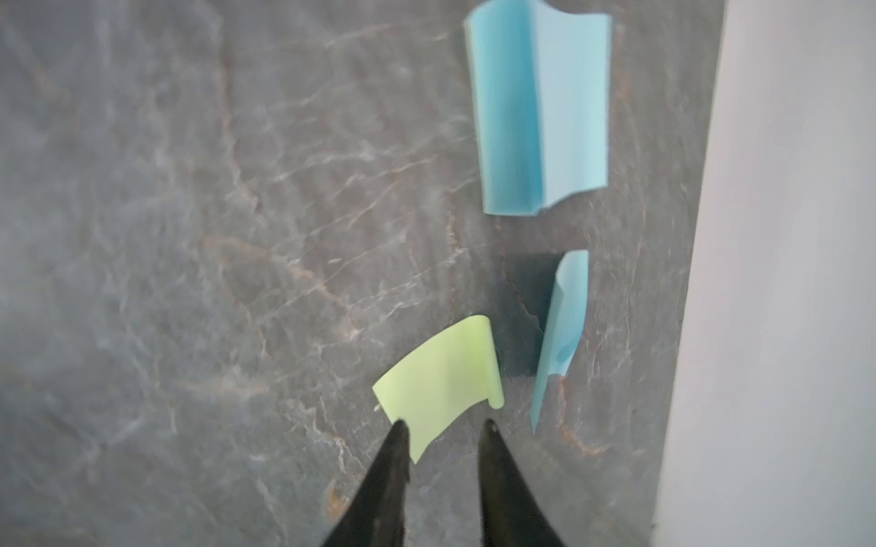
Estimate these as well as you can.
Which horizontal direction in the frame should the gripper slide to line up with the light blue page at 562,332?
right
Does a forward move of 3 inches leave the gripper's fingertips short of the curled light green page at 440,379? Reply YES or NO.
NO
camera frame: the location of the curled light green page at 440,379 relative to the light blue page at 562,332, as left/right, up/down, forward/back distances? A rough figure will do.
left by 3 inches, then down by 1 inch, then back by 1 inch
